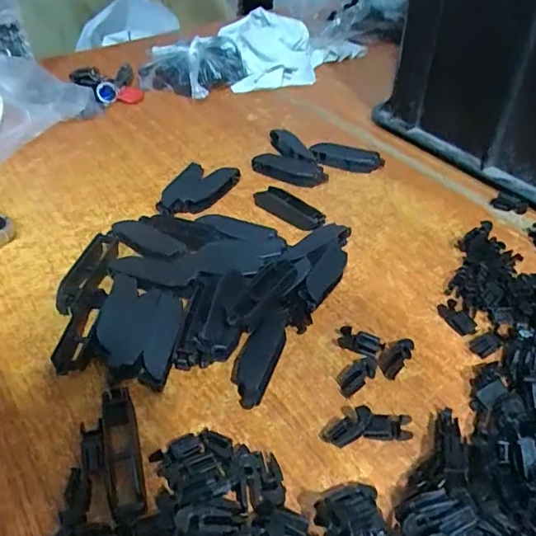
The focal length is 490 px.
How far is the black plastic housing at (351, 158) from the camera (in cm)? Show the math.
Opposite edges: (309, 150), (384, 164)
Real size ≈ 7.5 cm
Size in the image = sqrt((384 - 309)^2 + (164 - 150)^2) = 76 px
Depth = focal length * real size / size in the image = 490 * 7.5 / 76 = 48.4 cm
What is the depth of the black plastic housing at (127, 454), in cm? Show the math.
Opposite edges: (112, 387), (128, 523)
Real size ≈ 7.3 cm
Size in the image = sqrt((128 - 112)^2 + (523 - 387)^2) = 137 px
Depth = focal length * real size / size in the image = 490 * 7.3 / 137 = 26.1 cm
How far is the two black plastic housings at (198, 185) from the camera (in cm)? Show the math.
Opposite edges: (156, 208), (239, 170)
Real size ≈ 8.2 cm
Size in the image = sqrt((239 - 156)^2 + (208 - 170)^2) = 91 px
Depth = focal length * real size / size in the image = 490 * 8.2 / 91 = 44.2 cm
